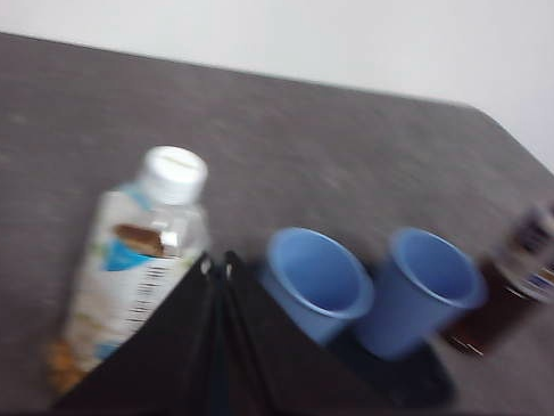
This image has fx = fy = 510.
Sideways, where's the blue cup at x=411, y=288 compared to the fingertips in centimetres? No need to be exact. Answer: Right 16 cm.
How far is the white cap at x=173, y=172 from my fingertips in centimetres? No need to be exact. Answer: 15 cm.
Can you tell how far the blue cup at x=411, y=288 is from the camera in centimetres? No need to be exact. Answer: 44 cm.
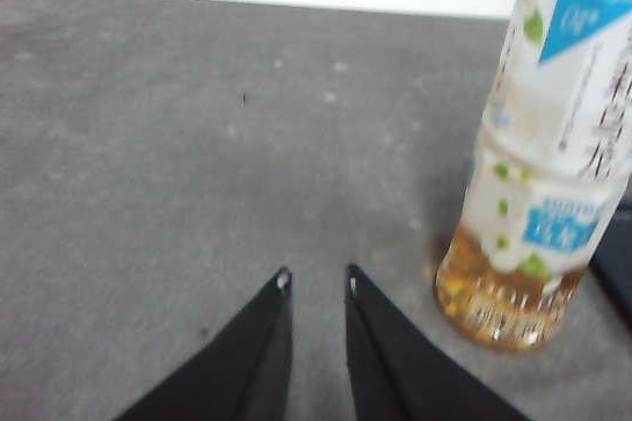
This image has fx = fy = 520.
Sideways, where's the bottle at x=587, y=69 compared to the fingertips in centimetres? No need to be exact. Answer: Right 9 cm.
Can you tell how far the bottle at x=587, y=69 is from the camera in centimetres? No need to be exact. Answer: 18 cm.
